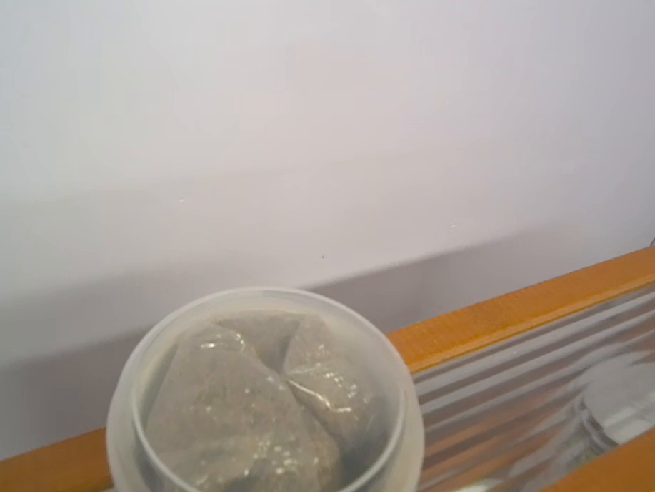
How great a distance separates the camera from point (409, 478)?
0.106 m

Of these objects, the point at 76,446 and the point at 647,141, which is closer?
the point at 76,446

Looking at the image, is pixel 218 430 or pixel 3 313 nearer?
pixel 218 430

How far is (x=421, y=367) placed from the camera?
0.209m

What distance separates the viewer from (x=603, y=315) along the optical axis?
10.01 inches

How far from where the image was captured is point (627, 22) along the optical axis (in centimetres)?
45.9

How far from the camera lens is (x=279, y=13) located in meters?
0.310

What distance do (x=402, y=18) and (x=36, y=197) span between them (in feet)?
0.894

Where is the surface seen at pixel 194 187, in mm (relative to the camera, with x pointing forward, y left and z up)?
(343, 98, 38)

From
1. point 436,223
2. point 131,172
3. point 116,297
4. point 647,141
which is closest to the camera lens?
point 131,172

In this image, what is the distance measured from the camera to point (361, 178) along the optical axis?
41.5 centimetres

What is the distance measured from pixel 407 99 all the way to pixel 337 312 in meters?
0.289

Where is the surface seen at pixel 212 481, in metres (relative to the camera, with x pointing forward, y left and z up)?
(0.098, 0.025, -0.047)

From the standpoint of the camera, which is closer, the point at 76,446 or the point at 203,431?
the point at 203,431

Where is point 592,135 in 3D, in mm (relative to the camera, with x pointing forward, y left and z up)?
(529, -268, 103)

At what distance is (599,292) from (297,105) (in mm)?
218

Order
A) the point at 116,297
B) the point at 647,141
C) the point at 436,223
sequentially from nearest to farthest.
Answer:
the point at 116,297 < the point at 436,223 < the point at 647,141

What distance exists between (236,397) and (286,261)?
31.2cm

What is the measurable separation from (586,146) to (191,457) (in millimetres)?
540

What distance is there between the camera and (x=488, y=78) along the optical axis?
42.0 centimetres

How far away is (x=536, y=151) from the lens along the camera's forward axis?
0.502 metres

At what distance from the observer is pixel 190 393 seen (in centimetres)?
11.3

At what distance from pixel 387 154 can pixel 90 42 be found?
0.780 feet
